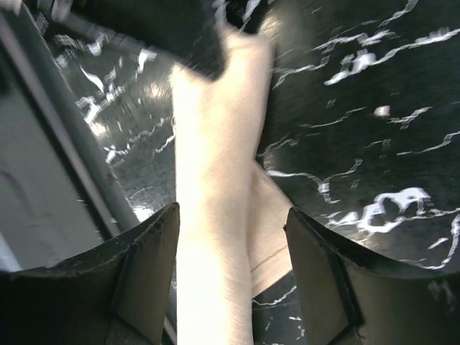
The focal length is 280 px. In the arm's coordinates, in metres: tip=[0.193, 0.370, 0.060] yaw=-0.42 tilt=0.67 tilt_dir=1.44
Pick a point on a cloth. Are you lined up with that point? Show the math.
Cloth: at (233, 254)
Spot straight below the gripper: (241, 194)
Offset right in the picture ≈ -0.006 m
Offset up in the picture ≈ -0.043 m
Picture right, in the arm's axes = (cos(yaw), sin(yaw)) = (cos(-0.42), sin(-0.42)) = (0.913, -0.408)
Picture up, in the arm's axes = (-sin(yaw), cos(yaw)) = (0.408, 0.913)
Move = offset right * picture right + offset up * picture up = -0.006 * (0.913, -0.408) + (-0.043) * (0.408, 0.913) = (-0.023, -0.037) m
Target = tip + move = (0.193, 0.370) + (-0.023, -0.037) = (0.170, 0.333) m
Distance to move = sqrt((-0.023)^2 + (-0.037)^2) = 0.044 m
Lined up (within 0.02 m)? 0.044 >= 0.02, so no
